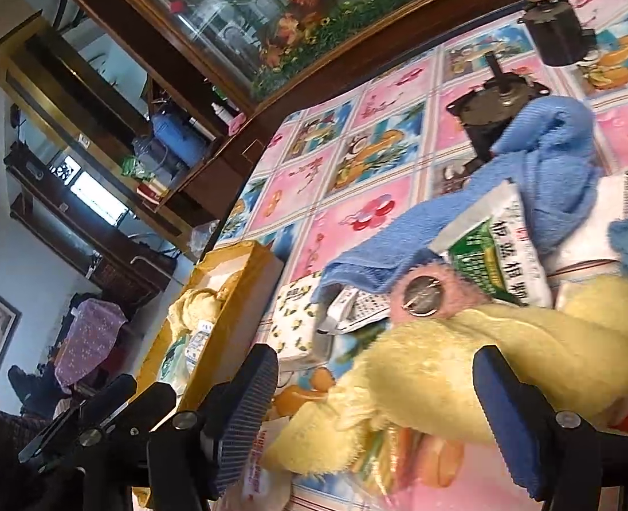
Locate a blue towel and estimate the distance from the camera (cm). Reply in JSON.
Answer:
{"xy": [530, 160], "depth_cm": 15.8}

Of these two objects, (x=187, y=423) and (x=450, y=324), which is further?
(x=450, y=324)

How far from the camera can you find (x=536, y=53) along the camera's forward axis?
29.4cm

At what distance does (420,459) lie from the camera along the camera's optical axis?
6.24 inches

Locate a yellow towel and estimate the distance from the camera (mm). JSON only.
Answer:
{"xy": [431, 370], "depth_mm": 132}

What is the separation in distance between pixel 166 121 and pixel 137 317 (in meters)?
3.174

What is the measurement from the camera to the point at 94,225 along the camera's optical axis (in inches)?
131.55

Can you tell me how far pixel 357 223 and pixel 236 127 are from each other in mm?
1404

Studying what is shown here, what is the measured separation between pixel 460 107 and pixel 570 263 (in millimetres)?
134

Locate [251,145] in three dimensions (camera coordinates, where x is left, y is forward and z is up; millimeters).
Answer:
(309, 1610, 514)

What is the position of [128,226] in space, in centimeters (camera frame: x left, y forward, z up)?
(253.9, 432.2, 38.0)

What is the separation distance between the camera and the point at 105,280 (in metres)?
3.973

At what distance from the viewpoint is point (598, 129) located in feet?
0.609

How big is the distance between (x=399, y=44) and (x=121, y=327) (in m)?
3.844

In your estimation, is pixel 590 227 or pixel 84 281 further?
pixel 84 281

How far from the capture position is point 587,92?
0.692ft

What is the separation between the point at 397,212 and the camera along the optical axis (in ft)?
0.976

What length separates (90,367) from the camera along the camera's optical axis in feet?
9.922

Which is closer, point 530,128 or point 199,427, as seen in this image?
point 199,427
